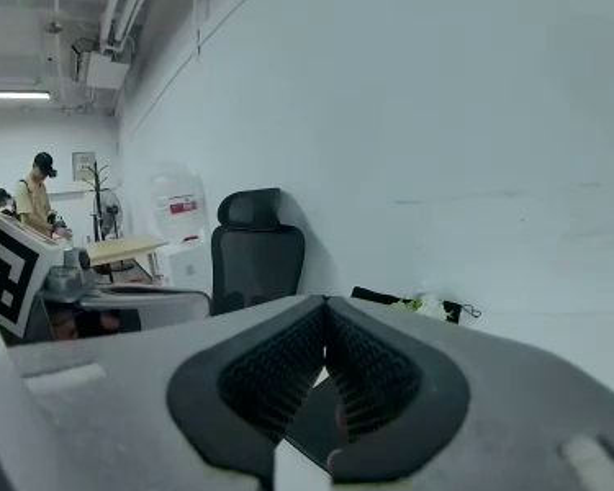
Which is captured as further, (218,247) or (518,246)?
(218,247)

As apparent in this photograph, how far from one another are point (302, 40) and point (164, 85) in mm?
1718

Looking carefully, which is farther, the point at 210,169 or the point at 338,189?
the point at 210,169

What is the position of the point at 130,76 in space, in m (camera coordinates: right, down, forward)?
(-2.678, -2.275, 2.648)

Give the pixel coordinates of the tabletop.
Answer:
(595,360)

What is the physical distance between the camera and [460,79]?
1.444 ft

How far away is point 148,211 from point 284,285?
8.699 ft

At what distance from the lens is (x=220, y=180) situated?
132.9 centimetres

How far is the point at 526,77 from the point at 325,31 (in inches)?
25.27

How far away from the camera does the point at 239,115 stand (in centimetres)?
106.3

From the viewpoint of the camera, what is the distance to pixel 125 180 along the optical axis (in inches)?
148.29

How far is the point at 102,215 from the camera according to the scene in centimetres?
317.4

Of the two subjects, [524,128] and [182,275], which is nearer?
[524,128]

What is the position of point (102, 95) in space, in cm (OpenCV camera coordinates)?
(-403.2, -256.0, 343.0)

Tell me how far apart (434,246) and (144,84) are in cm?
320.1

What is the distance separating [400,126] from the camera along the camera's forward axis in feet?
1.931

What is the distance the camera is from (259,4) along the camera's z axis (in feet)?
2.556

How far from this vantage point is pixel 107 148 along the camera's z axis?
13.407ft
